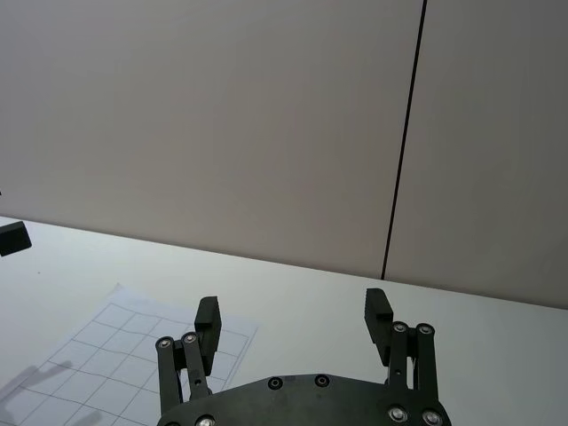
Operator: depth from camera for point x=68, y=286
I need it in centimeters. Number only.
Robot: 50.1
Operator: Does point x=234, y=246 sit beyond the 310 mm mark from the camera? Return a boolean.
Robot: true
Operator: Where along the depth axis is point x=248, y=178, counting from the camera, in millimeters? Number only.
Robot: 544
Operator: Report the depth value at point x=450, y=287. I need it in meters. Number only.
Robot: 0.527
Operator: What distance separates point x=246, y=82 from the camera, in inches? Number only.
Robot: 19.1
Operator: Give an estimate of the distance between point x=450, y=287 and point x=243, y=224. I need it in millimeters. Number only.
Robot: 336
